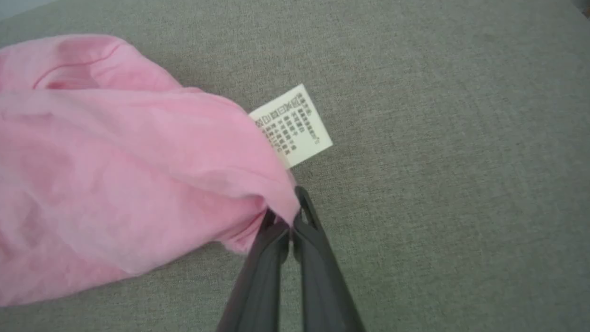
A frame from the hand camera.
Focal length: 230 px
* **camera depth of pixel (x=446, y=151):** 141mm
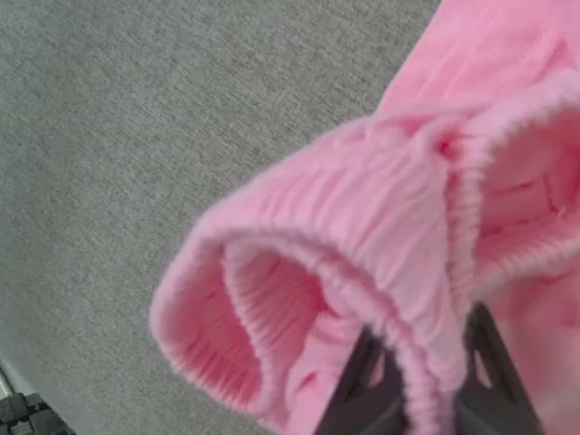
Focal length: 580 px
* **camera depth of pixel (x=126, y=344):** 223mm
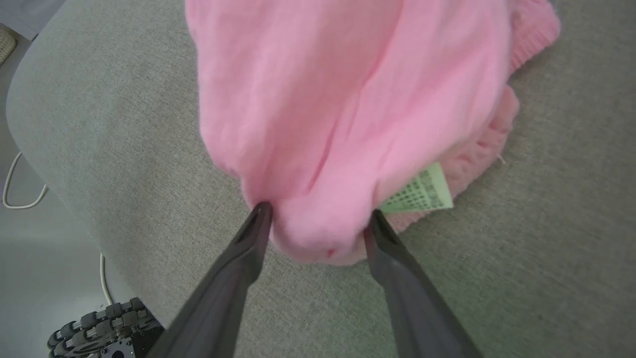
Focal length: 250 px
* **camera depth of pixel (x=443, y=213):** 119mm
